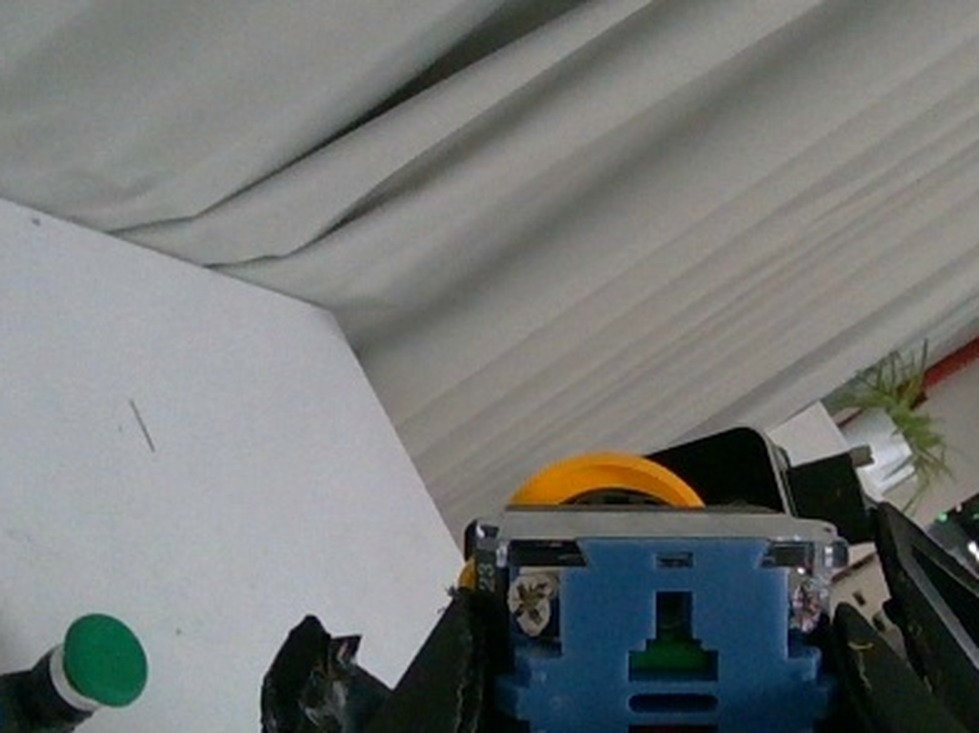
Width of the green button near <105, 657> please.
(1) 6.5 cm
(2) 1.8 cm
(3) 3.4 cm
(3)
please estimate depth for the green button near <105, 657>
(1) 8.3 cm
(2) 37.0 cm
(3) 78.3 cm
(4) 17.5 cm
(2)
